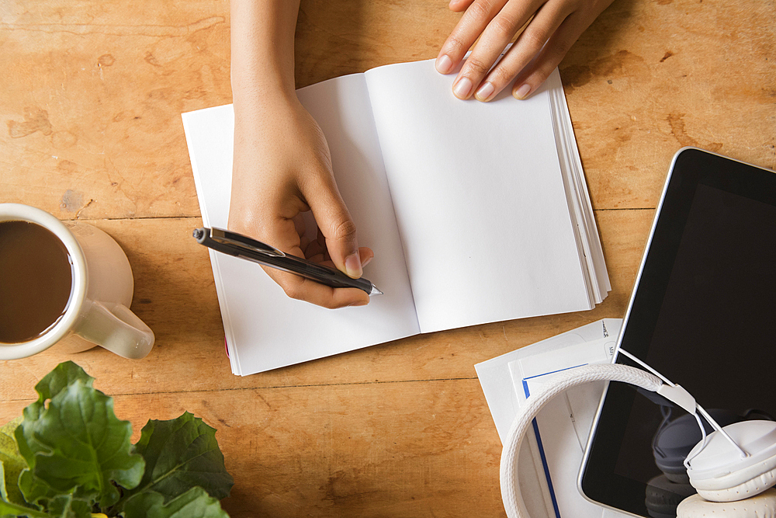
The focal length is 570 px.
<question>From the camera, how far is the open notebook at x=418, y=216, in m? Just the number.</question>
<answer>0.491</answer>
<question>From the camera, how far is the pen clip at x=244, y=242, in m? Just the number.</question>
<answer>0.350</answer>
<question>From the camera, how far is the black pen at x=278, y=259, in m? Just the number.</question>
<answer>0.393</answer>
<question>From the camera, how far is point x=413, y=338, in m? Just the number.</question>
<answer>0.508</answer>
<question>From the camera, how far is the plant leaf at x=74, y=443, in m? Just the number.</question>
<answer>0.305</answer>
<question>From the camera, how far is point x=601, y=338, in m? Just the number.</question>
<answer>0.507</answer>
